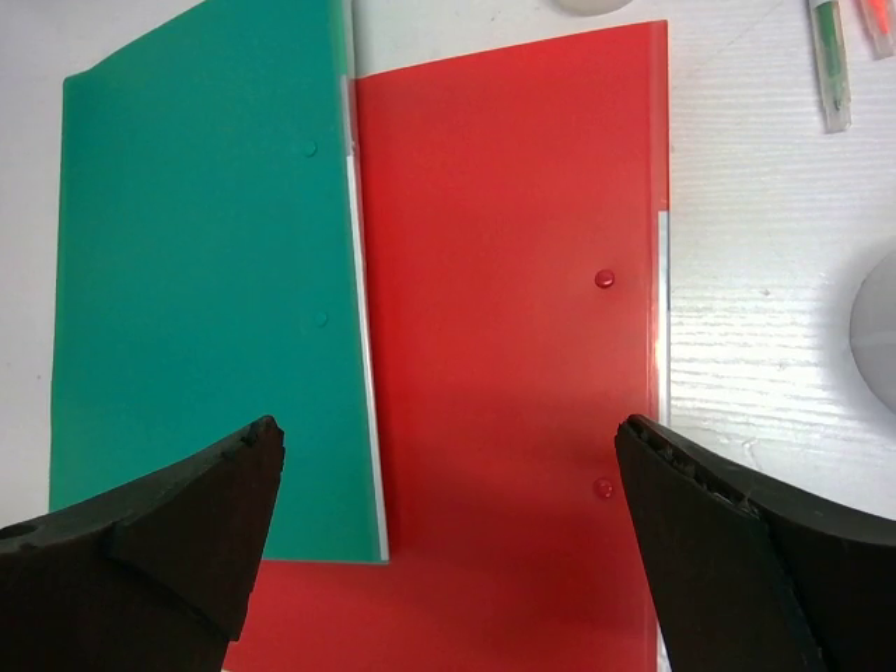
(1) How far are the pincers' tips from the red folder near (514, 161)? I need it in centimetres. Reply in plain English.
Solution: The red folder near (514, 161) is 14.6 cm away.
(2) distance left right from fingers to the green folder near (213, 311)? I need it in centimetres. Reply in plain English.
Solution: It comes to 12.6 cm to the left.
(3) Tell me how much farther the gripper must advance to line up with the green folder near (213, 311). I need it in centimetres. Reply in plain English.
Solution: I'd say 12.7 cm.
